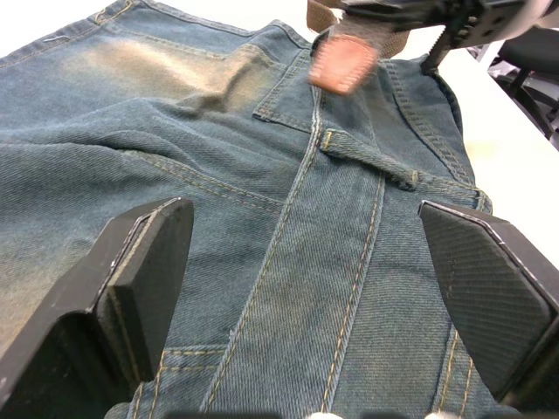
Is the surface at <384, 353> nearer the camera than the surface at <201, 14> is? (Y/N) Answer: Y
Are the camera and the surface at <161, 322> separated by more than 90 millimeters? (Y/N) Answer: N
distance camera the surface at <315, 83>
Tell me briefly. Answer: The estimated depth of the surface at <315, 83> from the camera is 222 millimeters.
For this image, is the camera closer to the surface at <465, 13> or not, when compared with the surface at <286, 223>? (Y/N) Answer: N
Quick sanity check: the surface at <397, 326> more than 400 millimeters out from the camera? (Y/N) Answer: N
